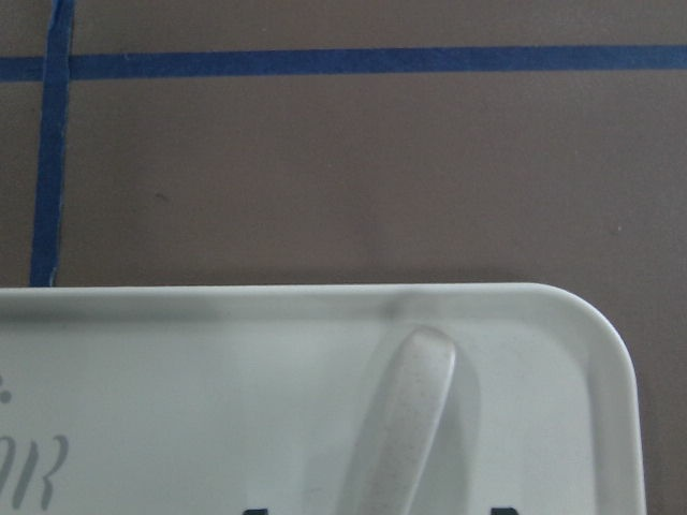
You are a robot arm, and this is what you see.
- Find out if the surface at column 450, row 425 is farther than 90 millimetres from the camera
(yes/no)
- yes
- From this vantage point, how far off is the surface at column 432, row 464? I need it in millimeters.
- Approximately 166 millimetres.
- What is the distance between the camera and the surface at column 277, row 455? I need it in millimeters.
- About 166 millimetres from the camera.
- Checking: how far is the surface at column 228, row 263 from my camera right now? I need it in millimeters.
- About 179 millimetres.
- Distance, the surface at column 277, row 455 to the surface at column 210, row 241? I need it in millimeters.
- They're about 77 millimetres apart.
